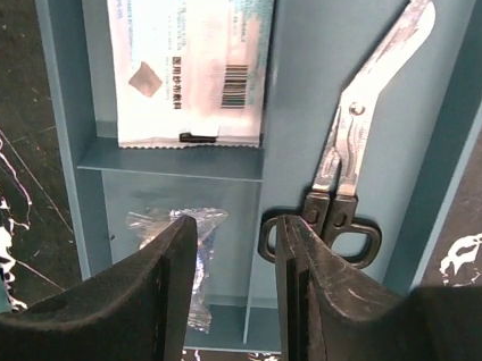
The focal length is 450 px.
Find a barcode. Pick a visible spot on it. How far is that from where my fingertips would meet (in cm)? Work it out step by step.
Where the fingertips would meet: pixel (235, 222), depth ≈ 14.9 cm
Barcode: pixel (238, 72), depth ≈ 17.5 cm
Ahead = object depth - fingertip depth = 17.5 - 14.9 = 2.6 cm
Right of the fingertips ≈ 0.0 cm
Down from the fingertips ≈ -5.6 cm
Straight-line distance = √(ahead² + right² + down²) = √(2.6² + 0.0² + (-5.6)²) = 6.2 cm
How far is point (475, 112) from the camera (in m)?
0.161
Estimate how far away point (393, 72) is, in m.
0.178
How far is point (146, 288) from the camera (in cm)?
8.3
